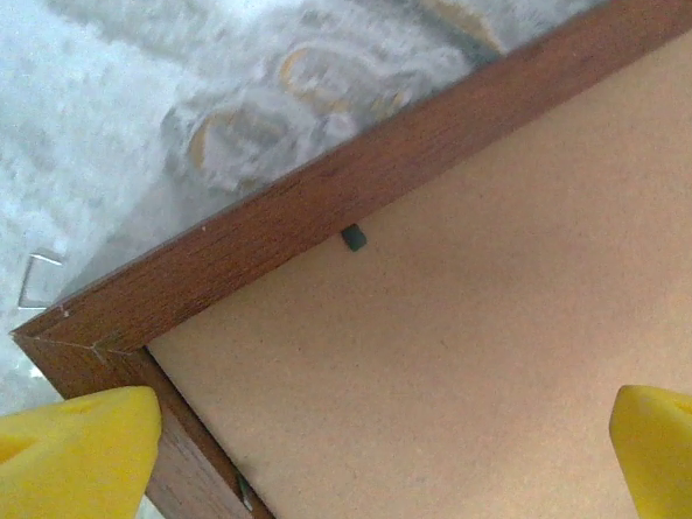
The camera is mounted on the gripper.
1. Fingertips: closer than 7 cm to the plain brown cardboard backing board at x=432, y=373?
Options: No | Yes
Yes
